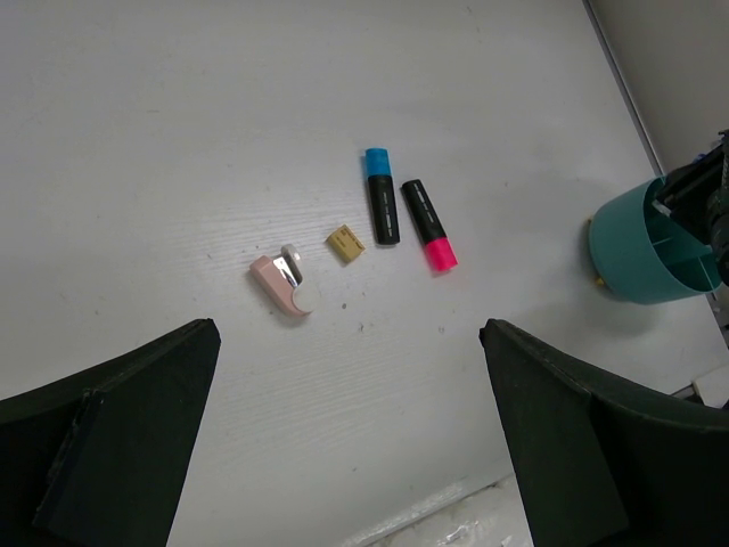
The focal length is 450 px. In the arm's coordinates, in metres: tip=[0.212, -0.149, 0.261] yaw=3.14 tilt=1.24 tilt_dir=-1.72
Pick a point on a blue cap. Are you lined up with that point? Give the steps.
Blue cap: at (378, 162)
Spot straight below the gripper: (248, 389)
Offset right in the image ≈ 0.115 m
Offset up in the image ≈ 0.234 m
Image right, in the arm's axes = (cos(yaw), sin(yaw)) = (cos(3.14), sin(3.14)) = (-1.000, 0.002)
Image up, in the arm's axes = (-sin(yaw), cos(yaw)) = (-0.002, -1.000)
Move = offset right · image right + offset up · image up = 0.115 · (-1.000, 0.002) + 0.234 · (-0.002, -1.000) = (-0.115, -0.234) m
New position = tip + move = (0.212, -0.149) + (-0.115, -0.234) = (0.097, -0.383) m
Distance to move = √((-0.115)² + (-0.234)²) = 0.261 m
Lined up (within 0.02 m)? 0.261 ≥ 0.02, so no
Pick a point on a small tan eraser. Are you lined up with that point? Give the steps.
Small tan eraser: at (343, 239)
Spot straight below the gripper: (248, 389)
Offset right in the image ≈ 0.079 m
Offset up in the image ≈ 0.143 m
Image right, in the arm's axes = (cos(yaw), sin(yaw)) = (cos(3.14), sin(3.14)) = (-1.000, 0.002)
Image up, in the arm's axes = (-sin(yaw), cos(yaw)) = (-0.002, -1.000)
Move = offset right · image right + offset up · image up = 0.079 · (-1.000, 0.002) + 0.143 · (-0.002, -1.000) = (-0.079, -0.143) m
New position = tip + move = (0.212, -0.149) + (-0.079, -0.143) = (0.133, -0.292) m
Distance to move = √((-0.079)² + (-0.143)²) = 0.163 m
Lined up (within 0.02 m)? 0.163 ≥ 0.02, so no
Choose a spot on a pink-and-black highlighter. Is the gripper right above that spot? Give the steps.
Pink-and-black highlighter: at (431, 233)
Spot straight below the gripper: (248, 389)
Offset right in the image ≈ 0.177 m
Offset up in the image ≈ 0.165 m
Image right, in the arm's axes = (cos(yaw), sin(yaw)) = (cos(3.14), sin(3.14)) = (-1.000, 0.002)
Image up, in the arm's axes = (-sin(yaw), cos(yaw)) = (-0.002, -1.000)
Move = offset right · image right + offset up · image up = 0.177 · (-1.000, 0.002) + 0.165 · (-0.002, -1.000) = (-0.177, -0.165) m
New position = tip + move = (0.212, -0.149) + (-0.177, -0.165) = (0.035, -0.314) m
Distance to move = √((-0.177)² + (-0.165)²) = 0.242 m
Lined up (within 0.02 m)? 0.242 ≥ 0.02, so no
